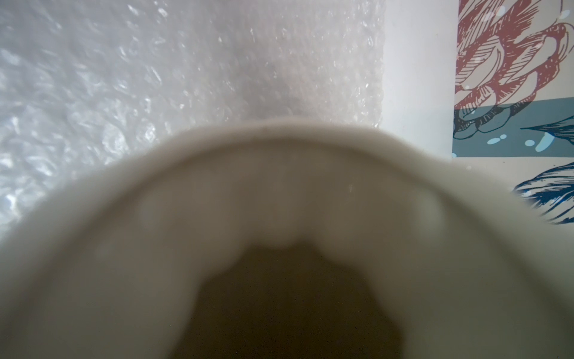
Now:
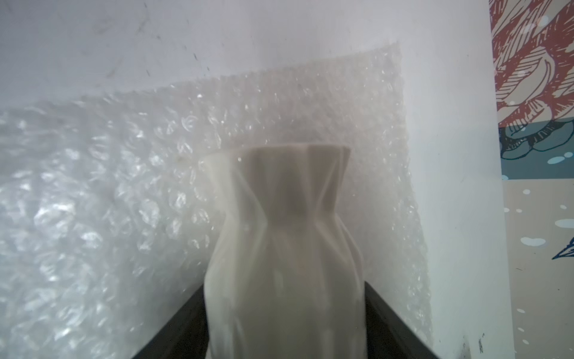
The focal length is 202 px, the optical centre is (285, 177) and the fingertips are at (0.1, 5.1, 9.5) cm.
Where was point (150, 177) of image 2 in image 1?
[111, 100]
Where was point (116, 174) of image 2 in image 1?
[68, 90]
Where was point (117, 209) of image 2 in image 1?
[71, 132]
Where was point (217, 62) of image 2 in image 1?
out of view
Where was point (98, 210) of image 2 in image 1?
[47, 129]
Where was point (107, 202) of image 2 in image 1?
[58, 121]
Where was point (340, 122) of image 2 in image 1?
[314, 72]
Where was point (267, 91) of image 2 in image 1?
[243, 24]
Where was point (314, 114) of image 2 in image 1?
[289, 59]
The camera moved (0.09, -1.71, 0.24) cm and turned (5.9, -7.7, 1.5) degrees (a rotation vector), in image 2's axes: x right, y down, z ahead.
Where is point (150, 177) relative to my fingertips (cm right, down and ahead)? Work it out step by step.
Match in image 1: (111, 100)
Lens distortion: small, but non-square pixels can throw off triangulation
Estimated depth ≈ 8.3 cm
Right of the camera = (x - centre x) × depth / focal length = (150 - 285) × 8.3 / 202 = -5.5 cm
Down from the camera = (y - centre y) × depth / focal length = (177 - 177) × 8.3 / 202 = 0.0 cm
From the fingertips = (right, down, depth) - fingertips = (-5.5, 0.0, 8.3) - (0.1, 5.1, 9.5) = (-5.6, -5.1, -1.2) cm
Is that point where the fingertips would close? no
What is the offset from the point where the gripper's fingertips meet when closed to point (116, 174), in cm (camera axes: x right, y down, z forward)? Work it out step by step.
Match in image 1: (68, 90)
Lens distortion: small, but non-square pixels can throw off triangulation
Estimated depth ≈ 7.8 cm
Right of the camera = (x - centre x) × depth / focal length = (116 - 285) × 7.8 / 202 = -6.5 cm
Down from the camera = (y - centre y) × depth / focal length = (174 - 177) × 7.8 / 202 = -0.1 cm
From the fingertips = (right, down, depth) - fingertips = (-6.5, -0.1, 7.8) - (0.1, 5.1, 9.5) = (-6.6, -5.2, -1.7) cm
Is that point where the fingertips would close? no
